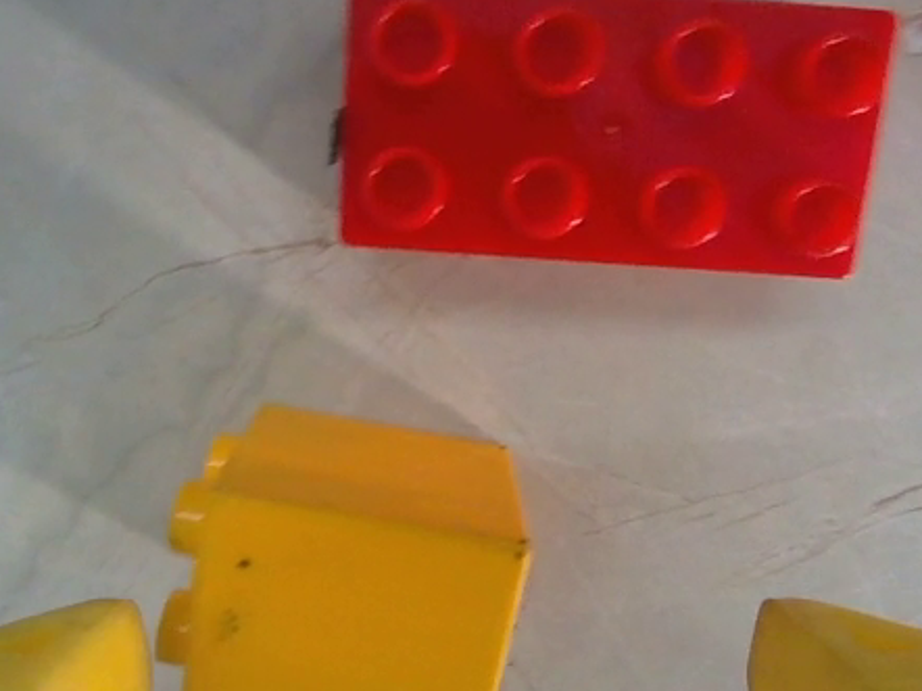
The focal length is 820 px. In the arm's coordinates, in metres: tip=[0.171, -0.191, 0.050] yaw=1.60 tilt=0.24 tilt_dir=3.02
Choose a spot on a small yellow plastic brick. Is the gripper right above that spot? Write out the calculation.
Small yellow plastic brick: pixel (347, 585)
Spot straight below the gripper: (447, 617)
Gap right in the image ≈ -0.012 m
Gap up in the image ≈ 0.003 m
Image right, in the arm's axes = (cos(yaw), sin(yaw)) = (cos(1.60), sin(1.60)) = (-0.029, 1.000)
Image up, in the arm's axes = (-sin(yaw), cos(yaw)) = (-1.000, -0.029)
Move = gap right * image right + gap up * image up = -0.012 * (-0.029, 1.000) + 0.003 * (-1.000, -0.029) = (-0.003, -0.012) m
New position = tip + move = (0.171, -0.191) + (-0.003, -0.012) = (0.168, -0.203) m
Length of the move = sqrt((-0.003)^2 + (-0.012)^2) = 0.012 m
Lined up (within 0.02 m)? 0.012 < 0.02, so yes
